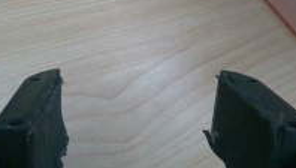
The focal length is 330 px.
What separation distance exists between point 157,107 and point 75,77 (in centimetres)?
4.8

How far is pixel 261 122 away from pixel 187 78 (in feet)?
0.354

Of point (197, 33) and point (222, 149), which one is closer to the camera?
point (222, 149)

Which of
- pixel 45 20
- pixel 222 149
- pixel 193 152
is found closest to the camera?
pixel 222 149

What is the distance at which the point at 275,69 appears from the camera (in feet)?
0.682

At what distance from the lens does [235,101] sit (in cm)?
9.5

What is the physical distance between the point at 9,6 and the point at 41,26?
0.025 meters

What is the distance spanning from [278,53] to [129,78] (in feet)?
0.326

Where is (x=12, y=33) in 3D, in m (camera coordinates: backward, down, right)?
(-0.182, -0.029, -0.079)

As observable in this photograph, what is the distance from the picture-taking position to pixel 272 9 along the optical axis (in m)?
0.236

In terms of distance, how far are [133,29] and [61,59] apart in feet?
0.161

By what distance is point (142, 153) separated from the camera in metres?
0.162

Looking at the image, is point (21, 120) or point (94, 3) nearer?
point (21, 120)

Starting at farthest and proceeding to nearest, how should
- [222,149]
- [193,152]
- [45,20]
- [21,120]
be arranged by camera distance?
1. [45,20]
2. [193,152]
3. [222,149]
4. [21,120]

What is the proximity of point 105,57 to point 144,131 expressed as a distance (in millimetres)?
49

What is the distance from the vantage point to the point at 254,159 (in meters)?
0.086

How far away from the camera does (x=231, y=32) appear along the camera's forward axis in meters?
0.217

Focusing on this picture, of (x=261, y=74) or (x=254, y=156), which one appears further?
(x=261, y=74)

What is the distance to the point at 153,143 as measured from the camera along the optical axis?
6.52 inches

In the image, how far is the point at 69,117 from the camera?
163mm

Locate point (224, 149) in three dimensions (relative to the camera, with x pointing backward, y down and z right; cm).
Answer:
(-10.2, 2.0, 2.3)

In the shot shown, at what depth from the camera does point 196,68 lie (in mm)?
196

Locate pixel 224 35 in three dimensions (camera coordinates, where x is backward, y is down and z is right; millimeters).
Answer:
(-214, -31, 48)
